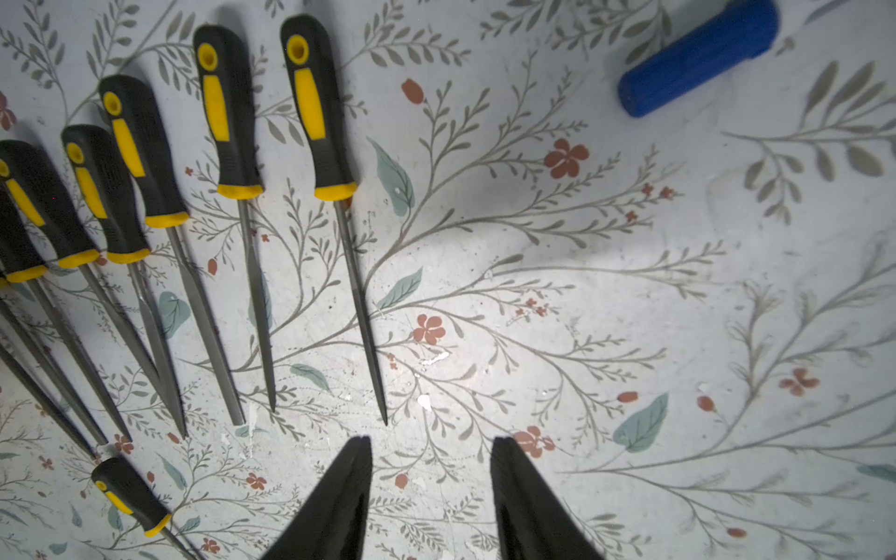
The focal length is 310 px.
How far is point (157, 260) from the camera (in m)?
0.173
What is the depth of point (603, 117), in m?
0.115
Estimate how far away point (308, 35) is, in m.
0.113
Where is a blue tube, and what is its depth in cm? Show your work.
Pixel: (698, 58)
Opposite edges: (687, 33), (711, 78)
Size in pixels = sqrt((711 - 687)**2 + (78 - 33)**2) = 51 px
Real size ~ 1.5 cm
Distance = focal length * real size / size in pixels = 310 * 1.5 / 51 = 9.1 cm
